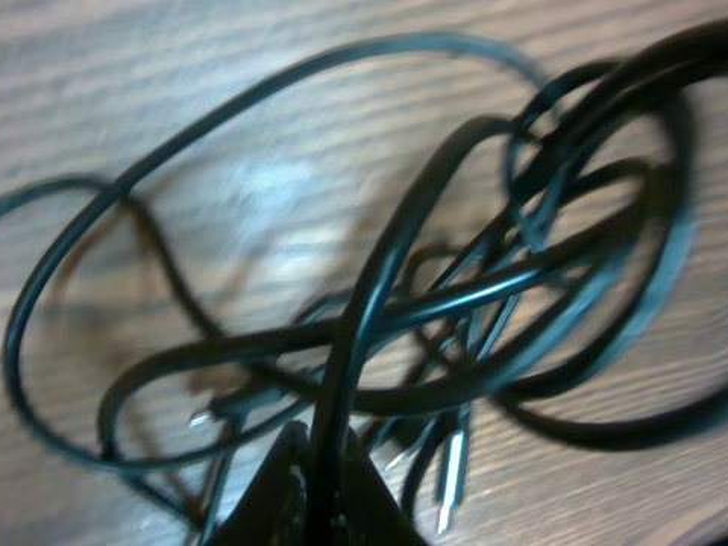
> Could you estimate how far the surface at (251, 185) is from the camera? Give it in inches. Digits only.
6.5
> Between the surface at (111, 247) and the surface at (698, 252), which is at greater depth?
surface at (698, 252)
> Which one is more distant from the lens: the surface at (716, 273) or the surface at (91, 217)?
surface at (716, 273)
> How far is the surface at (128, 261) from me, looking through this camera? Give it in inches. Digits only.
6.0
> What's the distance from my viewpoint to the surface at (143, 70)? Give it in inches. Digits only.
5.9
